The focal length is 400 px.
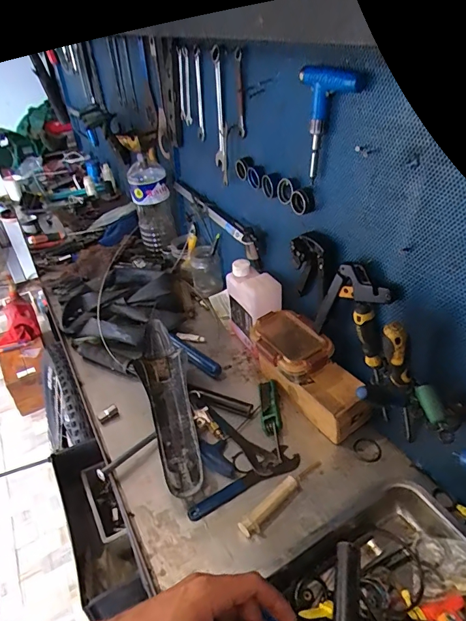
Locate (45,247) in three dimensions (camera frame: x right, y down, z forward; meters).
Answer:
(-0.595, -0.200, 1.274)

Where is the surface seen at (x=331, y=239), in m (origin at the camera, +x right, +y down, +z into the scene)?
(0.157, -0.113, 0.641)

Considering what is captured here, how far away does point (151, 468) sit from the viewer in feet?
2.20

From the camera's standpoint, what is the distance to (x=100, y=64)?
1372mm

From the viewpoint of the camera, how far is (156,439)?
69.5 cm

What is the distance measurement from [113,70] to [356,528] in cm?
136.5

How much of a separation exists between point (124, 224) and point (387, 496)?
3.196ft

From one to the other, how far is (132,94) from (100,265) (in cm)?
52.5

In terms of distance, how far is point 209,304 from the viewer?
3.271ft

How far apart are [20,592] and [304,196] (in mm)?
1486

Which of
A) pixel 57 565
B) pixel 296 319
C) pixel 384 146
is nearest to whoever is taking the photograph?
pixel 384 146

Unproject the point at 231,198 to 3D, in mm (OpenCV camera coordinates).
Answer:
(-3, -234, 842)

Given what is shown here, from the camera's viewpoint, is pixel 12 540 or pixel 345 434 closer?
pixel 345 434

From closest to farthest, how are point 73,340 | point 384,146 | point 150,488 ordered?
1. point 384,146
2. point 150,488
3. point 73,340

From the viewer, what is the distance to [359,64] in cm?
48.2

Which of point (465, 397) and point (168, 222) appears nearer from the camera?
point (465, 397)

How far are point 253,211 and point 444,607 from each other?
2.215ft

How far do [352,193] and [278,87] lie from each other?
0.20 meters

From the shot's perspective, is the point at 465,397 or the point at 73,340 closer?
the point at 465,397

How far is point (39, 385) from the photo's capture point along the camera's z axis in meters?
1.73

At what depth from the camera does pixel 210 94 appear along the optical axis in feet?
2.66

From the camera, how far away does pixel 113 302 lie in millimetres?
954

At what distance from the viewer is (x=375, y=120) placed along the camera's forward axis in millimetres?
497
